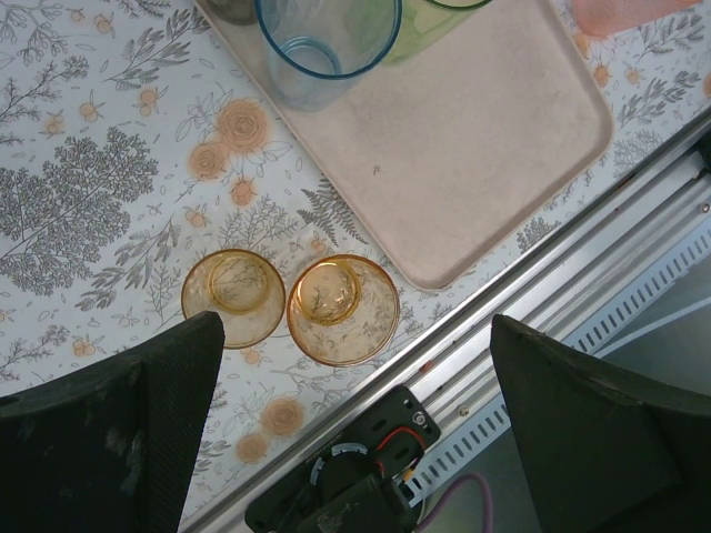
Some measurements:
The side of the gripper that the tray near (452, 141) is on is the right.
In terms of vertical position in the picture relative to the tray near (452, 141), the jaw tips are further down.
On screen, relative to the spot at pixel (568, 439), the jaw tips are higher.
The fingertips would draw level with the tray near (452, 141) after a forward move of 27.4 centimeters.
